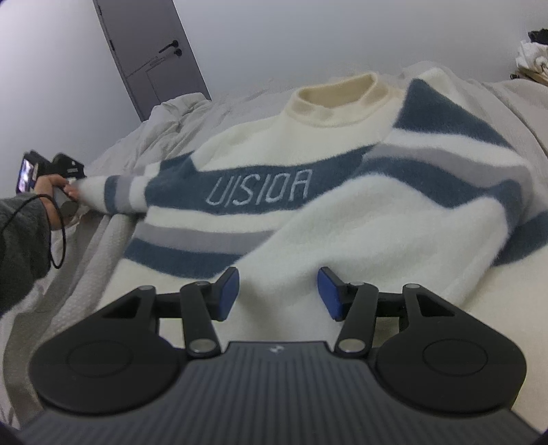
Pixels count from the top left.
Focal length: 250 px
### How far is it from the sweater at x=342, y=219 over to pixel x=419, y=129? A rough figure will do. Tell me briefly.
Close to 125 millimetres.

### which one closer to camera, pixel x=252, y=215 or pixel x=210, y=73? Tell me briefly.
Closer: pixel x=252, y=215

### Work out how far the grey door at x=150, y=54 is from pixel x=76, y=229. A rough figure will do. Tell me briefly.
Close to 1606 millimetres.

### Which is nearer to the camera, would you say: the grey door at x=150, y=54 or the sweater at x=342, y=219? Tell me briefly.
The sweater, I think.

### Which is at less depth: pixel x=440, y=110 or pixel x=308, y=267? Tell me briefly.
Pixel x=308, y=267, it seems.

